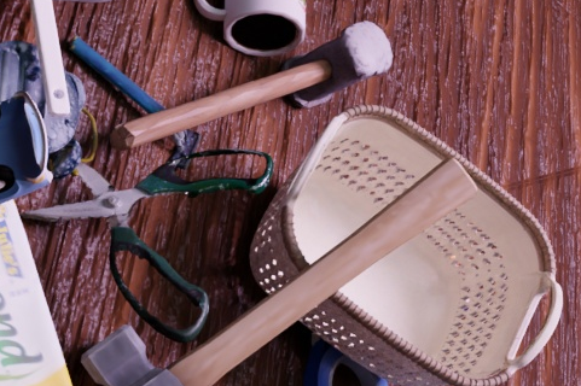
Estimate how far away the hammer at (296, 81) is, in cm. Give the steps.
Edge pixels: (117, 148), (383, 31)
Actual span across the line of sight ~ 25.3 cm
Apparent span = sqrt((383 - 117)**2 + (148 - 31)**2) = 291 px
Focal length ~ 1110 px
Distance from the camera = focal length * actual span / apparent span = 1110 * 25.3 / 291 = 96.5 cm
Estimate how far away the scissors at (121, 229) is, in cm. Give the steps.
Edge pixels: (23, 213), (209, 297)
Actual span across the line of sight ~ 15.0 cm
Apparent span = sqrt((209 - 23)**2 + (297 - 213)**2) = 204 px
Distance from the camera = focal length * actual span / apparent span = 1110 * 15.0 / 204 = 81.6 cm
